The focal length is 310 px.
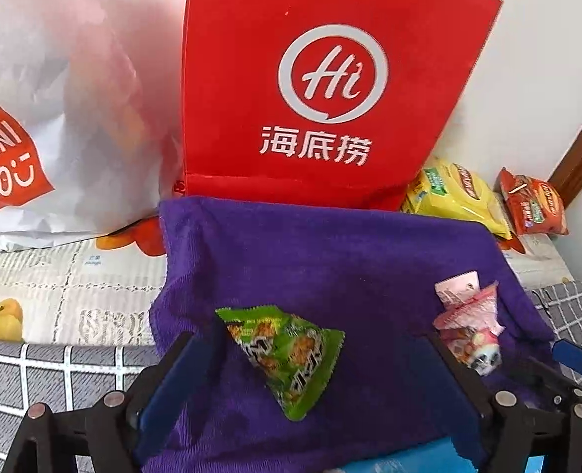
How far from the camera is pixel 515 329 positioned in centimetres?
24.3

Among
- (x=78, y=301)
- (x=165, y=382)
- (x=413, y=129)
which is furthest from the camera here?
(x=413, y=129)

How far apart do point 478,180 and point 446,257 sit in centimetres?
16.7

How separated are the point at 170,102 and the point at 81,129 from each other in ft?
0.381

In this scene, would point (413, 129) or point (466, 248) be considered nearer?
point (413, 129)

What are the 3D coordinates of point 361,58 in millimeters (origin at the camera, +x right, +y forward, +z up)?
(50, 195, 134)

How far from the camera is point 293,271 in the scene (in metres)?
0.262

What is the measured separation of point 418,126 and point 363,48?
0.290 feet

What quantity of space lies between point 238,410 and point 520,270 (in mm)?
392

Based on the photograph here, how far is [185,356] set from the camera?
0.297 ft

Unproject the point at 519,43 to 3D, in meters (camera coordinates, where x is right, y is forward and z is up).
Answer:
(0.307, 0.268, 0.277)

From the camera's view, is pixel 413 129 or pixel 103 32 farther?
pixel 413 129

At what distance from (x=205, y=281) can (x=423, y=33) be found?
24.8 centimetres

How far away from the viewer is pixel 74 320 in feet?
0.631

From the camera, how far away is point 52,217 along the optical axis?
0.204m

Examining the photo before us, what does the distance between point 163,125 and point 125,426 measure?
26.1cm

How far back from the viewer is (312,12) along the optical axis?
16.6 centimetres

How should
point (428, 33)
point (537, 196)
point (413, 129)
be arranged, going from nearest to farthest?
point (428, 33)
point (413, 129)
point (537, 196)

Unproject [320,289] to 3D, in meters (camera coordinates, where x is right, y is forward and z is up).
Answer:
(0.025, 0.254, -0.045)

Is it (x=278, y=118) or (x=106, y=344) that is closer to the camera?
(x=106, y=344)

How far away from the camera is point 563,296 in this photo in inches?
12.08

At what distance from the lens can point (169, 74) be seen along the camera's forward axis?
264 millimetres

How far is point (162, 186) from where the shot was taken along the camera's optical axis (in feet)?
0.894
